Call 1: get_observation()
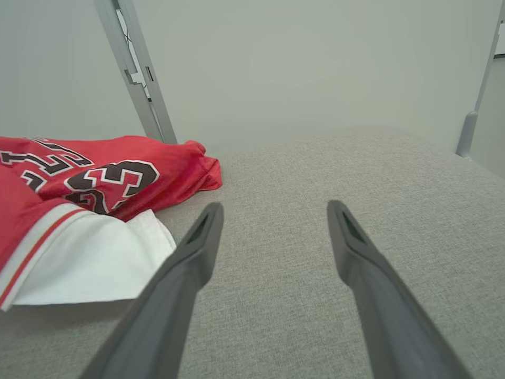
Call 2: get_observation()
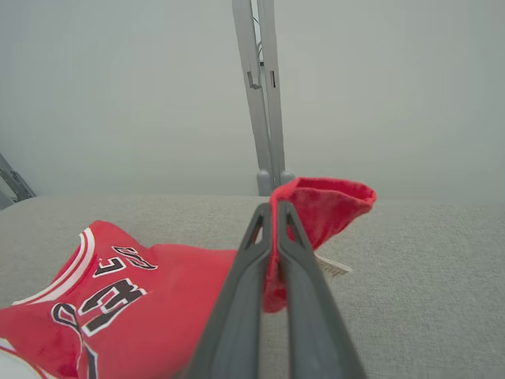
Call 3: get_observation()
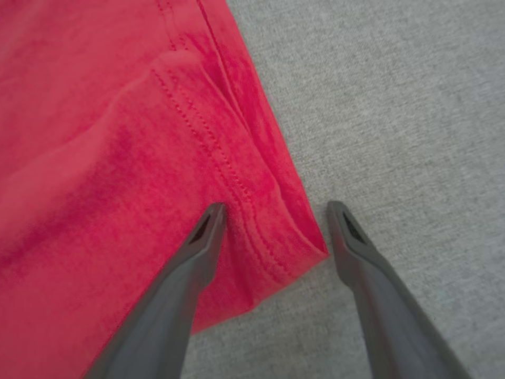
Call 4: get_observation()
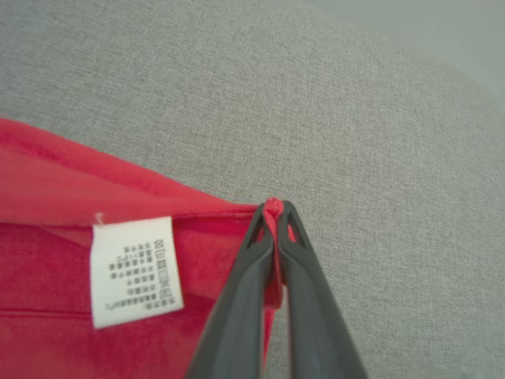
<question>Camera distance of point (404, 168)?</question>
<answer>~19.9 cm.</answer>
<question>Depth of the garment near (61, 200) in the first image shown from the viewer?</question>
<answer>~22.8 cm.</answer>
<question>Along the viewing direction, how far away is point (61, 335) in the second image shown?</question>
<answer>~23.7 cm.</answer>
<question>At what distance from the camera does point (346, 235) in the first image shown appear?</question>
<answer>~8.7 cm.</answer>
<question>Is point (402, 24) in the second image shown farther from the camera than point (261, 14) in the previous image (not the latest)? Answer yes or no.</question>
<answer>Yes.</answer>
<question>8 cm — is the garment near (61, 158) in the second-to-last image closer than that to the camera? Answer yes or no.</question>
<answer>No.</answer>
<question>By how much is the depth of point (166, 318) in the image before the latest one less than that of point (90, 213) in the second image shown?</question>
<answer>40.9 cm.</answer>
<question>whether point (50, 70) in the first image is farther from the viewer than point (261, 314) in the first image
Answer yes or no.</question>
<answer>Yes.</answer>
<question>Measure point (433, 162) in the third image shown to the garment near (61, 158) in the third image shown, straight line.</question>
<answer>~15.3 cm.</answer>
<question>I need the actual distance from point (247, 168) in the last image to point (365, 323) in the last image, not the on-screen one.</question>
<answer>~11.5 cm.</answer>
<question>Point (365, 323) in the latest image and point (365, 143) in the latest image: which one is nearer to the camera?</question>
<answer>Point (365, 323) in the latest image.</answer>
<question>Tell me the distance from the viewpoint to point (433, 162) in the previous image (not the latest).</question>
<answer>~9.8 cm.</answer>
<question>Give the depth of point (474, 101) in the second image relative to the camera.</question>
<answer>~50.0 cm.</answer>
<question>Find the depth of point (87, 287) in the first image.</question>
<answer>~20.9 cm.</answer>
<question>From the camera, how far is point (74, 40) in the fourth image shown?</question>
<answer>~16.8 cm.</answer>
